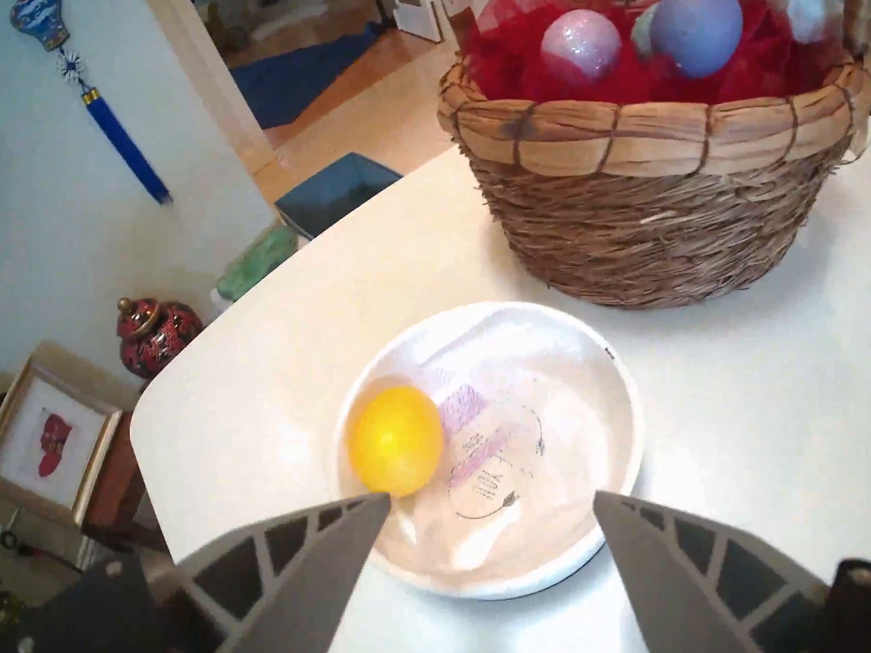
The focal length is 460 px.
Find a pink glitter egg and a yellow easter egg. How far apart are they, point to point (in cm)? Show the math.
Pink glitter egg: pixel (582, 44), depth ≈ 21.3 cm
Yellow easter egg: pixel (395, 441), depth ≈ 20.4 cm
Gap in the image plane ≈ 21.2 cm
Depth gap = 21.3 - 20.4 = 0.9 cm
Total distance = √(gap in the image plane² + depth gap²) = √(21.2² + 0.9²) = 21.2 cm
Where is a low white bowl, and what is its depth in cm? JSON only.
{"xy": [535, 395], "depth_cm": 24.2}
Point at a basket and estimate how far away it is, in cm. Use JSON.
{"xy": [654, 205], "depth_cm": 20.4}
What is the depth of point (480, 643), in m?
0.20
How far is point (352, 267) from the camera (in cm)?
37.1
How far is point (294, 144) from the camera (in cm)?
254.7
